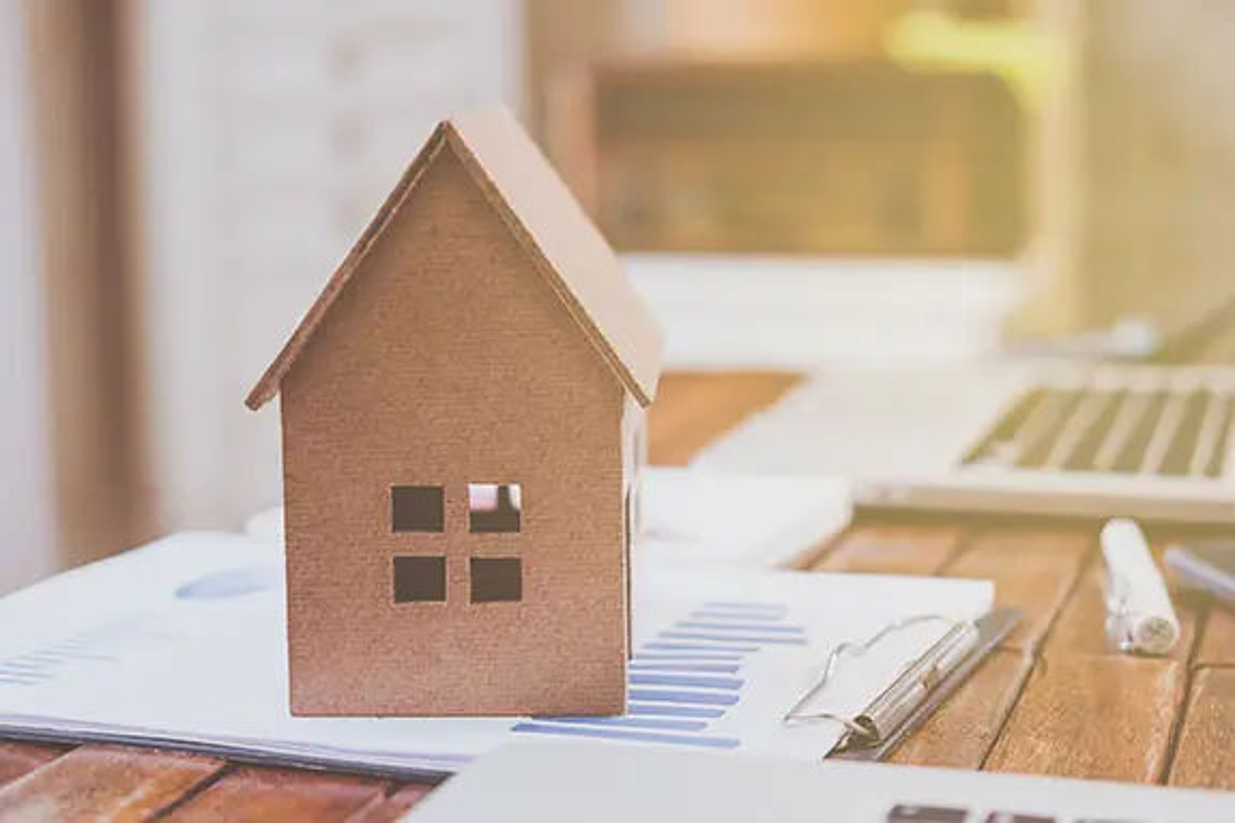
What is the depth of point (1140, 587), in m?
0.961
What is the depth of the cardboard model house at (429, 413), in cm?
84.9
